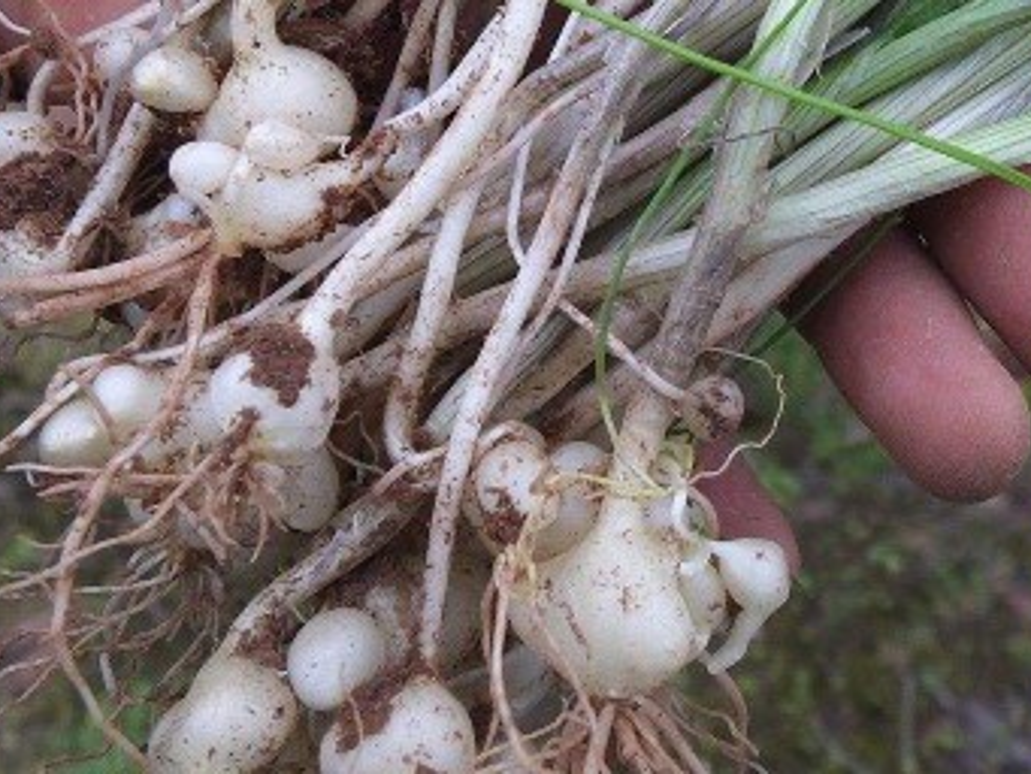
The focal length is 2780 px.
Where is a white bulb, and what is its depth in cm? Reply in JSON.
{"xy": [282, 95], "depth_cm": 30.4}
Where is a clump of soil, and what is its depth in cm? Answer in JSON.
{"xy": [34, 195], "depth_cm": 31.3}
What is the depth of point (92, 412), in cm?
30.2
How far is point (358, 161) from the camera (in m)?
0.302
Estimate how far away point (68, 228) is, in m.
0.310
